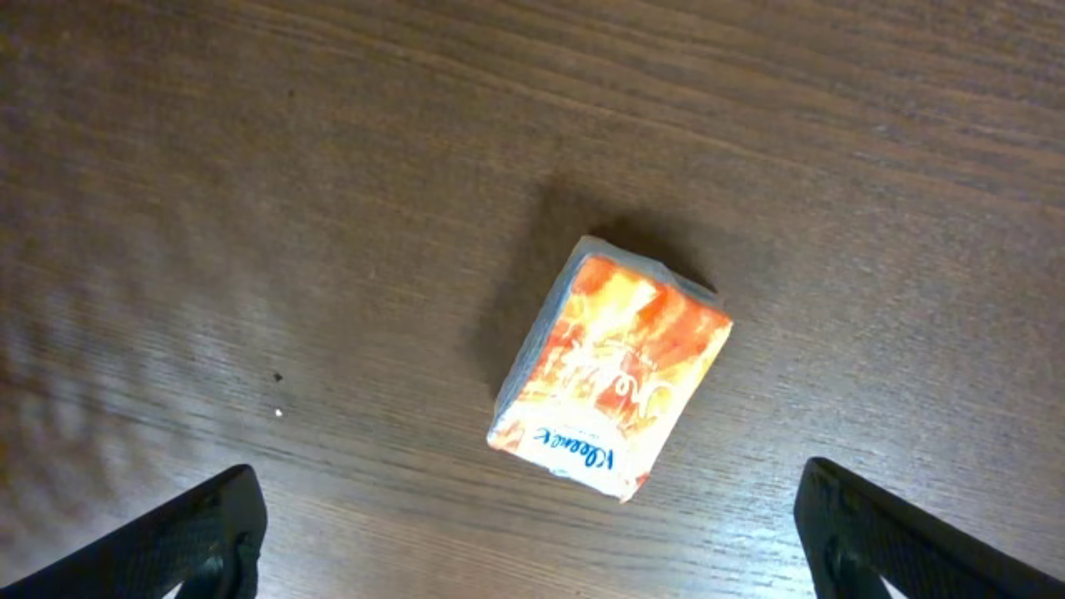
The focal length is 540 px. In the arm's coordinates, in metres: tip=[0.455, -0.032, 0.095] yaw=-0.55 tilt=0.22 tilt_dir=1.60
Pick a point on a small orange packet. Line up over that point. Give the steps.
Small orange packet: at (626, 338)
Going straight down, the gripper lands at: (560, 343)
Gap right in the picture ≈ 0.020 m
Gap up in the picture ≈ 0.002 m
Picture right, in the arm's axes = (cos(yaw), sin(yaw)) = (cos(-0.55), sin(-0.55)) = (0.853, -0.523)
Picture up, in the arm's axes = (-sin(yaw), cos(yaw)) = (0.523, 0.853)
Move = gap right * picture right + gap up * picture up = 0.020 * (0.853, -0.523) + 0.002 * (0.523, 0.853) = (0.018, -0.009) m
New position = tip + move = (0.455, -0.032) + (0.018, -0.009) = (0.473, -0.041) m
Length of the move = sqrt(0.018^2 + (-0.009)^2) = 0.02012 m
Lined up already (within 0.02 m)? 0.02012 >= 0.02, so no
